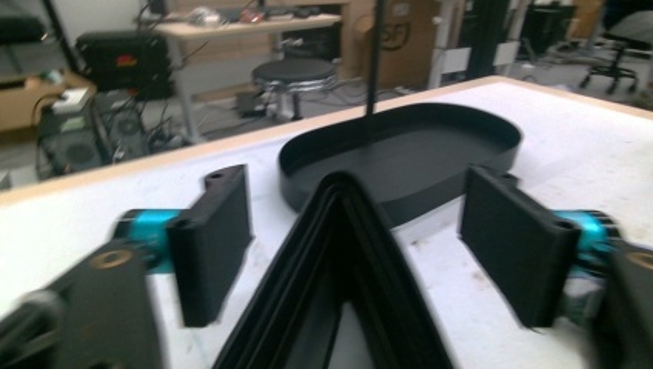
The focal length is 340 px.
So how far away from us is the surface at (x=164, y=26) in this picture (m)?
1.643 metres
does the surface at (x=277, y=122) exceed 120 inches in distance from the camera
No
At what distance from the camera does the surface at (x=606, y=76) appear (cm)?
273.8 centimetres
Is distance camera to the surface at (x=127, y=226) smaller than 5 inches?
Yes
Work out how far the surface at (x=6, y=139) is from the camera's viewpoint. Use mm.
1847 millimetres
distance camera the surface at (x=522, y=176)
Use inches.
14.0 inches
